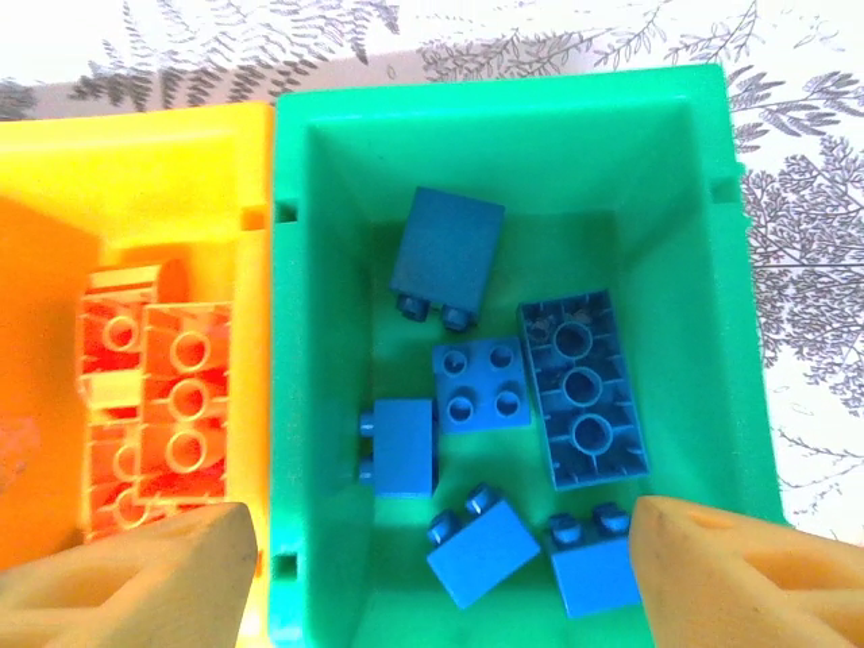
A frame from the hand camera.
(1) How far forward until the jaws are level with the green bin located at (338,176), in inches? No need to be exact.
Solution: 4
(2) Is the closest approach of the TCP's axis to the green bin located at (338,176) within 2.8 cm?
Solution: No.
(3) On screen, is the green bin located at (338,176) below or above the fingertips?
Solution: Above.
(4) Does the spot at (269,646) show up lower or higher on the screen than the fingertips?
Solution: Lower.
